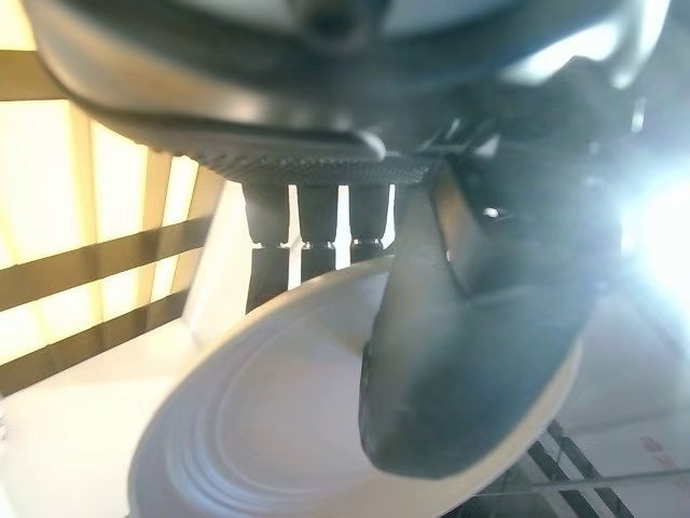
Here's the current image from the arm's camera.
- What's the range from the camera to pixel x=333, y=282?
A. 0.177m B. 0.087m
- B
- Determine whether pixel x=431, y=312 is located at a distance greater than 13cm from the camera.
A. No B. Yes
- A
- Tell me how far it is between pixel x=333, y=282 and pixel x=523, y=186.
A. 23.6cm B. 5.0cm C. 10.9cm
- B
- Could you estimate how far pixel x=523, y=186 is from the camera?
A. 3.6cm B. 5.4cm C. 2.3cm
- B
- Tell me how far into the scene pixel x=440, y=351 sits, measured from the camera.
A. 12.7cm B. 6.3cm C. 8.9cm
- B
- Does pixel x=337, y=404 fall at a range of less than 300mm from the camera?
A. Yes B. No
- A
